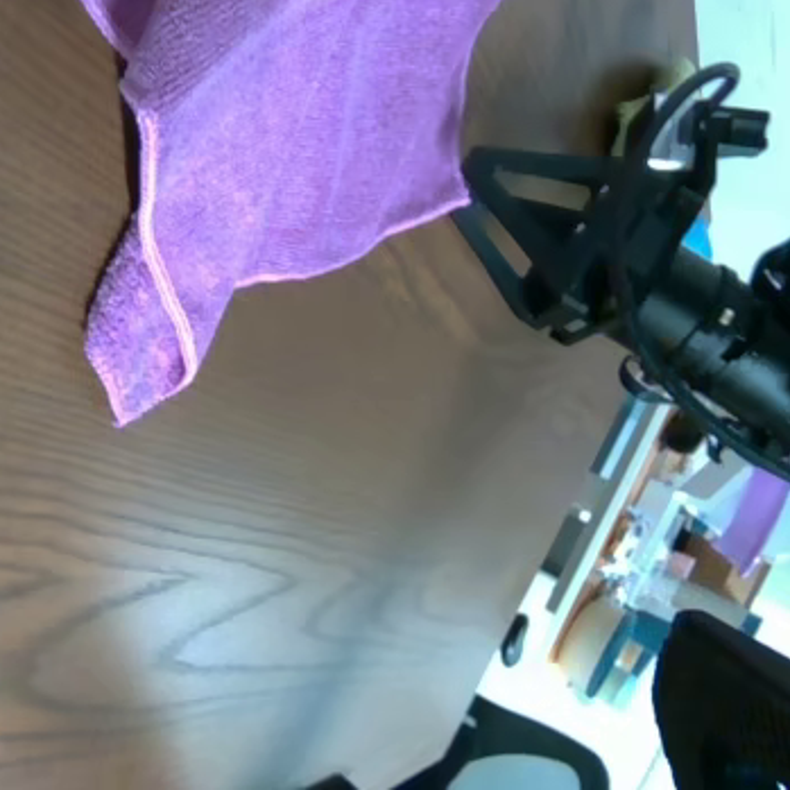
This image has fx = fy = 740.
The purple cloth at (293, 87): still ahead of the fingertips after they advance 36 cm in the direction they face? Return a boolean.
False

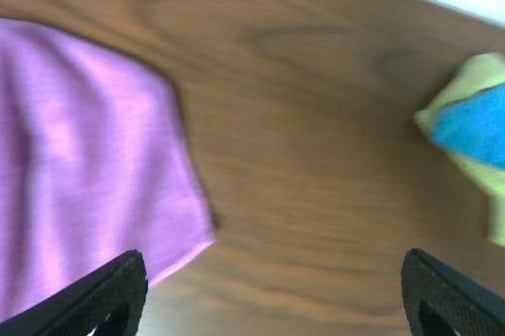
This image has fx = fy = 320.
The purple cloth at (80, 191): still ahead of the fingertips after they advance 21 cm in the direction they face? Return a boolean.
False

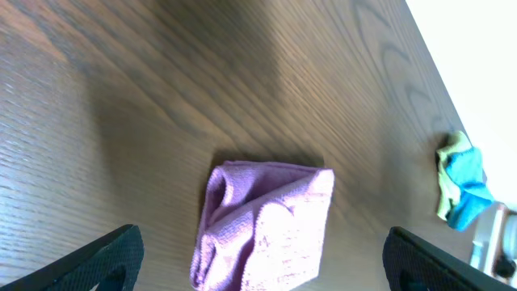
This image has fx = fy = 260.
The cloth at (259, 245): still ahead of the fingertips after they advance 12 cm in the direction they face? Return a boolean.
False

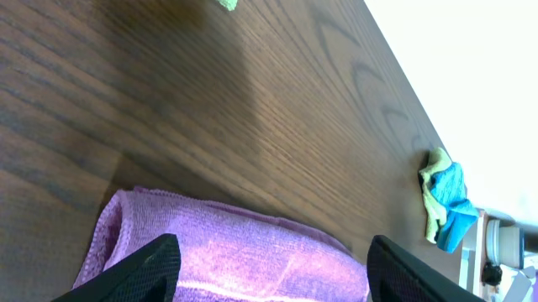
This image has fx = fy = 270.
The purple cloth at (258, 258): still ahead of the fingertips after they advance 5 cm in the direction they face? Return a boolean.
True

